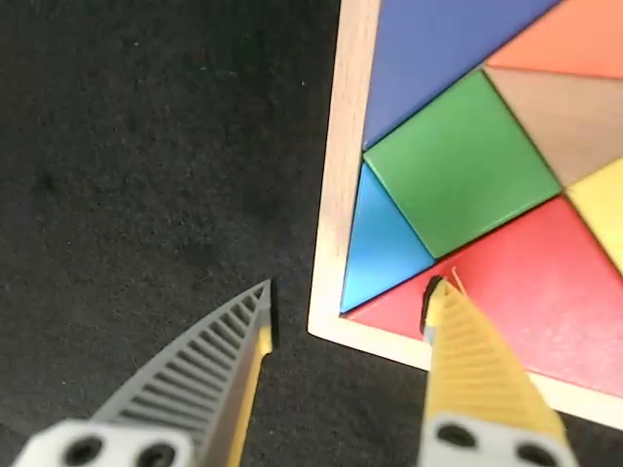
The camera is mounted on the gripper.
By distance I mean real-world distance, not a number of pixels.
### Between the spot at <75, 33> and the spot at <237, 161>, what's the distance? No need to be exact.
0.09 metres

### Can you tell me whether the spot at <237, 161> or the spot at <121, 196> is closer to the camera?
The spot at <237, 161>

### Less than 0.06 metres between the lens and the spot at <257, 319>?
No

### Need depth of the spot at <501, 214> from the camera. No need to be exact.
0.12 metres

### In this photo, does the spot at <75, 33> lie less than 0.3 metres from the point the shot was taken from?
Yes

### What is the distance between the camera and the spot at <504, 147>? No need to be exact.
0.12 metres

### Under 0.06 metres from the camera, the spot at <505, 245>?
No

